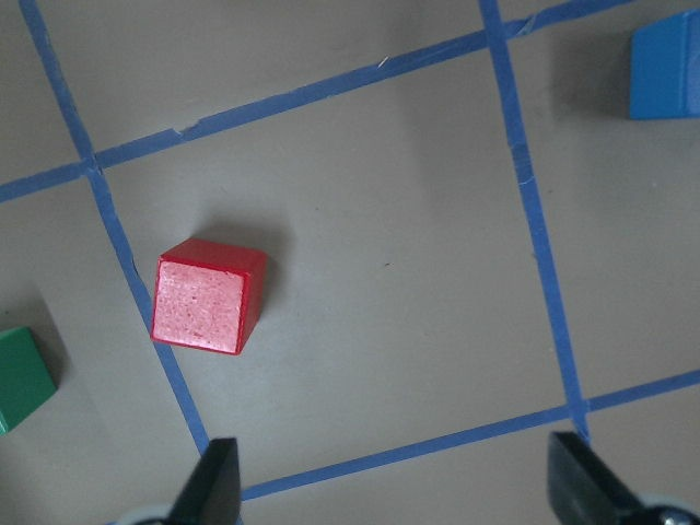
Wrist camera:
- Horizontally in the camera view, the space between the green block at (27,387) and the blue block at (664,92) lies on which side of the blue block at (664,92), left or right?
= left
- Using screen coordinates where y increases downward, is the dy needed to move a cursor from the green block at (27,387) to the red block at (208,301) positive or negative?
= negative
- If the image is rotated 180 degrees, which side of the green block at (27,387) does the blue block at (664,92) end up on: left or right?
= left
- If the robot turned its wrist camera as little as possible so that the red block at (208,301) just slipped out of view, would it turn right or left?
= right
